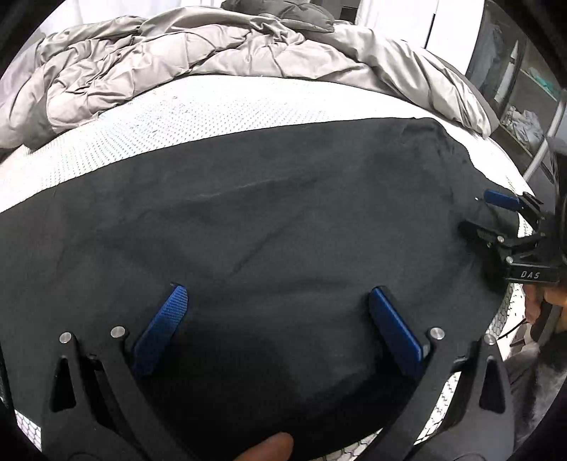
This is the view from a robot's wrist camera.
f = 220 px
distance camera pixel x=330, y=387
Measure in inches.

3.3

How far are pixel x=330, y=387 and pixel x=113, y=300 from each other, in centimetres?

13.2

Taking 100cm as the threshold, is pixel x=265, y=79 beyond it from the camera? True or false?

false

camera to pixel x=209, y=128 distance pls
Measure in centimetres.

26.8

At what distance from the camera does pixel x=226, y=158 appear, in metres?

0.191

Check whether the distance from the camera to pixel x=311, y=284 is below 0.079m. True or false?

false

